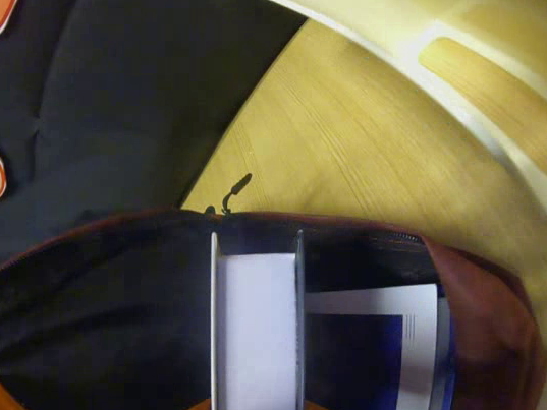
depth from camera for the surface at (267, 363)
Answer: ~10.7cm.
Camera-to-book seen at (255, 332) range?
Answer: ~11.3cm.
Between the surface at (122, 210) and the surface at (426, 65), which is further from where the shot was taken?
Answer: The surface at (122, 210).
